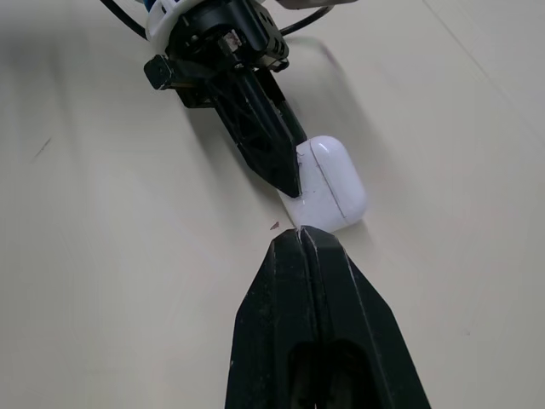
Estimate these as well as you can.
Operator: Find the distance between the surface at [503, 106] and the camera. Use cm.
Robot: 26.5 cm
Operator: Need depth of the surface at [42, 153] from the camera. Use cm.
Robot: 20.4 cm
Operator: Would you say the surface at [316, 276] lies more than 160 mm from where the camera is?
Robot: no
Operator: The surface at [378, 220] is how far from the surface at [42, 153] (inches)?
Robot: 8.3 in
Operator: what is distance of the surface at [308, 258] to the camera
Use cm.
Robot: 7.7 cm
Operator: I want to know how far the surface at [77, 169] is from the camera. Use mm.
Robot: 201 mm
